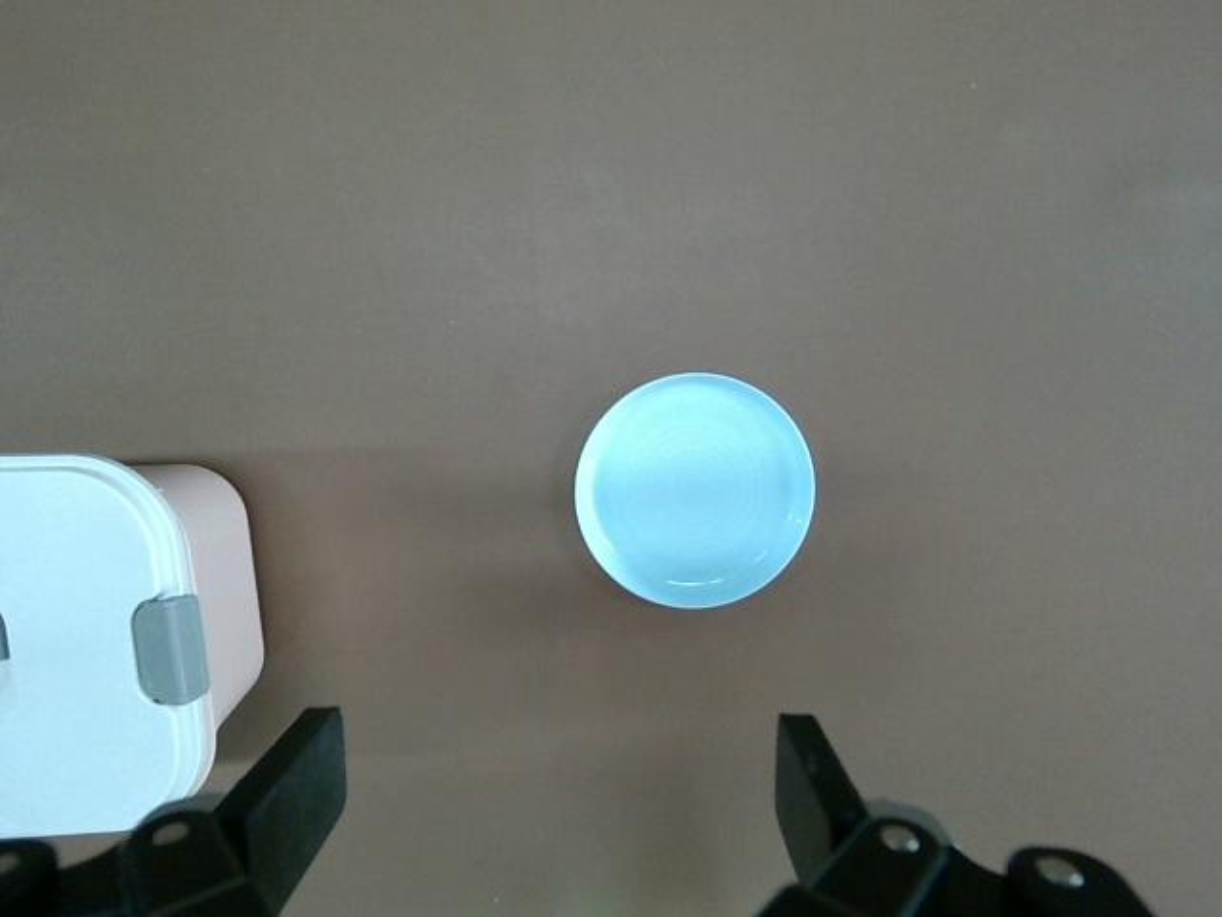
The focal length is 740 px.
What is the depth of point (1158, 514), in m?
0.59
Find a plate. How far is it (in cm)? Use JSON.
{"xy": [694, 491], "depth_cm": 57.9}
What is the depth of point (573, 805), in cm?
62.3
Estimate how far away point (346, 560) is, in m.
0.59
